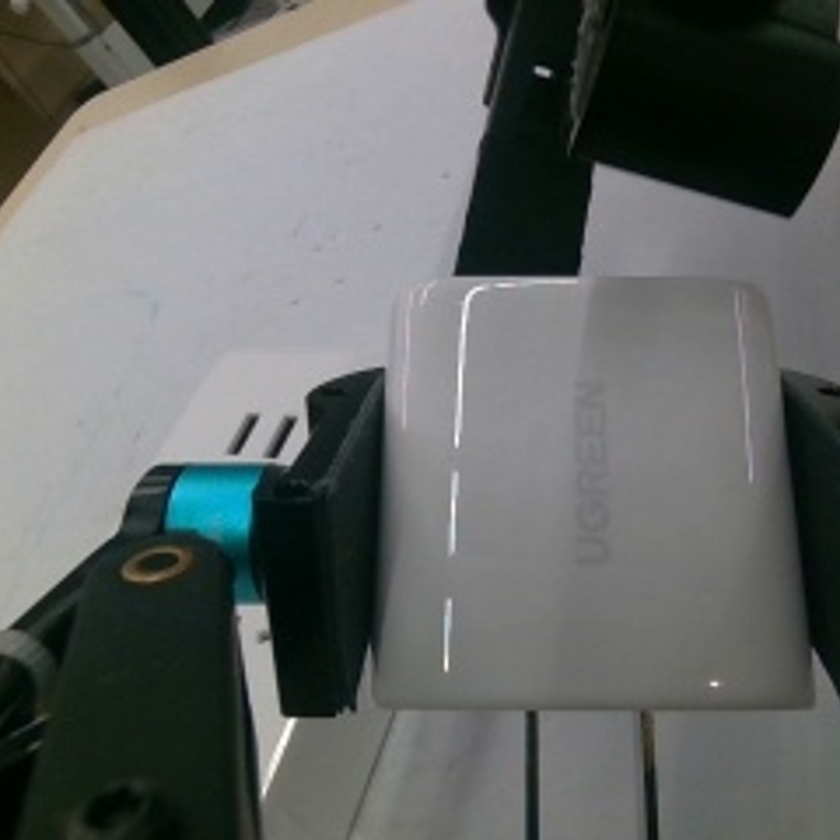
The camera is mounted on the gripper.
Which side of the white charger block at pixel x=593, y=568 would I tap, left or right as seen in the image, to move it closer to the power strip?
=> Right
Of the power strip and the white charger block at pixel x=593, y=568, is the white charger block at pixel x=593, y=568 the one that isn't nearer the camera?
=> No
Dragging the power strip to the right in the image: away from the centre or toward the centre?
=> Toward the centre
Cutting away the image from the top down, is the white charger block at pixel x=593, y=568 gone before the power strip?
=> No
